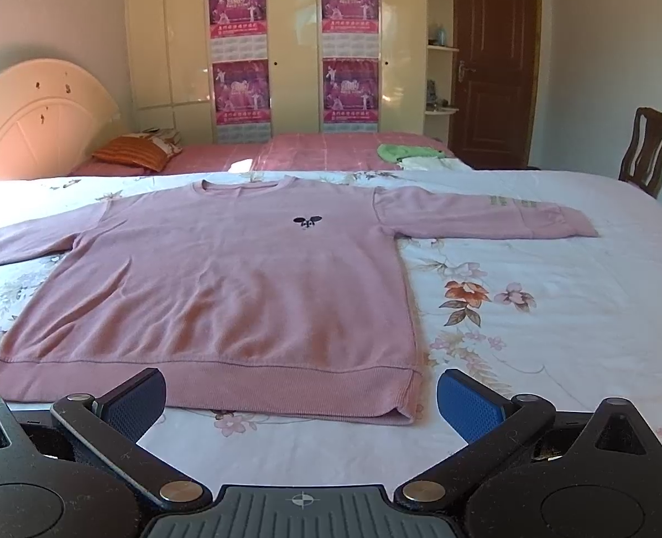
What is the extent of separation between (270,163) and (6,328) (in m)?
1.470

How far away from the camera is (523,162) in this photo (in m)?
3.286

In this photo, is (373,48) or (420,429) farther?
(373,48)

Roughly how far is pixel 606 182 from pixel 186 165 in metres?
1.826

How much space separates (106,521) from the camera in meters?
0.045

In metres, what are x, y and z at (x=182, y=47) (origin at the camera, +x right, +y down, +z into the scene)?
(-0.942, -1.449, 2.299)

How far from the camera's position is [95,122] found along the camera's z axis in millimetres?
1932

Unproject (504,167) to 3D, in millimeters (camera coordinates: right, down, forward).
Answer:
(1511, -872, 3298)

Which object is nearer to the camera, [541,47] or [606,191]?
[606,191]

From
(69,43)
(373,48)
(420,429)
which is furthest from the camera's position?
(373,48)

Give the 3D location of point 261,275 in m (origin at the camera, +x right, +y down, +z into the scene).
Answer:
(-0.074, 0.007, 0.443)

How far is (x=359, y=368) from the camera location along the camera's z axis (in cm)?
31.9

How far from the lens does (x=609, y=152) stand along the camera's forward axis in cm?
238.2

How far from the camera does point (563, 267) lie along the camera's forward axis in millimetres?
456

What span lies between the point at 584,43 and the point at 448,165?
205.8 centimetres

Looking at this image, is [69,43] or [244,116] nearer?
[69,43]

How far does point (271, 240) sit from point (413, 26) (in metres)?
2.480

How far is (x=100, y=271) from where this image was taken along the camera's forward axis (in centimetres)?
44.5

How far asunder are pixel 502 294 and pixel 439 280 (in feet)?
0.231

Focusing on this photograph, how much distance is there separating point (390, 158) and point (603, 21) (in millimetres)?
2138

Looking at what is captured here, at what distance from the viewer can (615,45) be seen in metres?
2.023

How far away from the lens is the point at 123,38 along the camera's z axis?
220.0cm

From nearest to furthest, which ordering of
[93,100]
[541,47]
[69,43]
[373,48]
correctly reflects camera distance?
[69,43] → [93,100] → [373,48] → [541,47]
